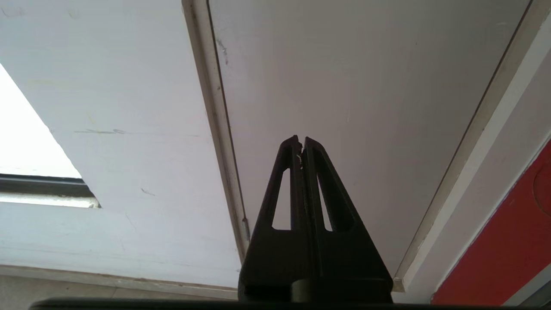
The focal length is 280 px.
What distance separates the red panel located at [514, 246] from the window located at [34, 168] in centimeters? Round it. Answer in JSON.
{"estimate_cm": 133}
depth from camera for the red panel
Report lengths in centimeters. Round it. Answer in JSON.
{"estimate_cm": 60}
